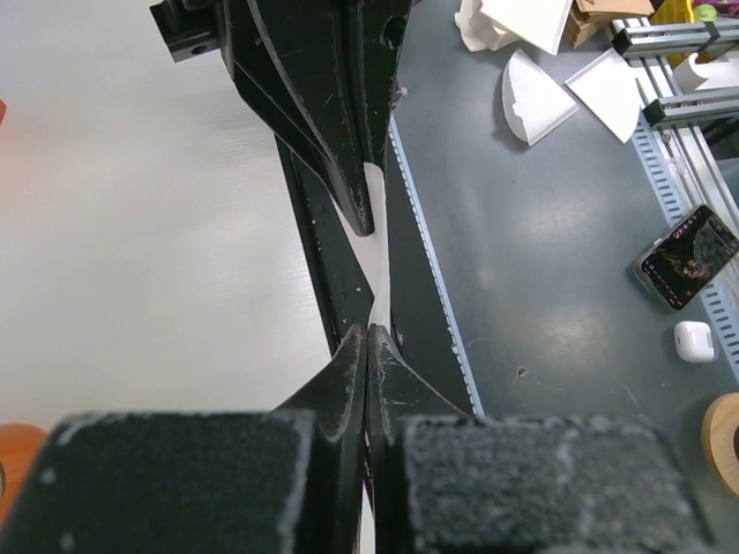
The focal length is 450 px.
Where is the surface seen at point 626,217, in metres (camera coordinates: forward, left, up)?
(0.582, -0.328, 0.082)

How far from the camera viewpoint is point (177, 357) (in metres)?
0.44

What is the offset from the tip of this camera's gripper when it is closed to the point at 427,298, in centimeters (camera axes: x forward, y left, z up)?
(34.8, -6.2, -0.2)

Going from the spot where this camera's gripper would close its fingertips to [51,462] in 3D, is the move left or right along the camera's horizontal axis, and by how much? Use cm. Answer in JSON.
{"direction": "left", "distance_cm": 2.2}

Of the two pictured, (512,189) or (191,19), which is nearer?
(191,19)

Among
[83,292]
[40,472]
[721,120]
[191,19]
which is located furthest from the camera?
[721,120]

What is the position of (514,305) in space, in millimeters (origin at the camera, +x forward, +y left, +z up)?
(517, -162, -28)

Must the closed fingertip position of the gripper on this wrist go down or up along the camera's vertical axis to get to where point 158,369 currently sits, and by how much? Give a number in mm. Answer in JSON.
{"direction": "down", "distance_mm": 68}

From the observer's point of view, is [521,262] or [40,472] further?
[521,262]

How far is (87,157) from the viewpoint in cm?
47.2

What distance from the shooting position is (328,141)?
14.6 centimetres

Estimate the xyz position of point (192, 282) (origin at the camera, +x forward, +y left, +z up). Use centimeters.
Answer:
(45.8, 18.5, -0.2)

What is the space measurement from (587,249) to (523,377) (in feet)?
0.61

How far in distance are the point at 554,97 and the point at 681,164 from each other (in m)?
0.21

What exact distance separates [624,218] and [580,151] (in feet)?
0.34

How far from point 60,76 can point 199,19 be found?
1.501 ft

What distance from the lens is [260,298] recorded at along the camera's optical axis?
46.7cm

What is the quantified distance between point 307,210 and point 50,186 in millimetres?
262

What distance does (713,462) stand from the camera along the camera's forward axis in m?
0.49

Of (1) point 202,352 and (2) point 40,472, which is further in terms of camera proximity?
(1) point 202,352

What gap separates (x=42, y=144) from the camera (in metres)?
0.47

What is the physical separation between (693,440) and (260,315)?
508mm

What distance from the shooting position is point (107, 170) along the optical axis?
472 millimetres

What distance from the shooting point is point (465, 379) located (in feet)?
1.58

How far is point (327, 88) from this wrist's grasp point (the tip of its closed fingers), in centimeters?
7.7

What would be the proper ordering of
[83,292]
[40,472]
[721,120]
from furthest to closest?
[721,120]
[83,292]
[40,472]

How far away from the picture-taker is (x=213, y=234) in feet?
1.56
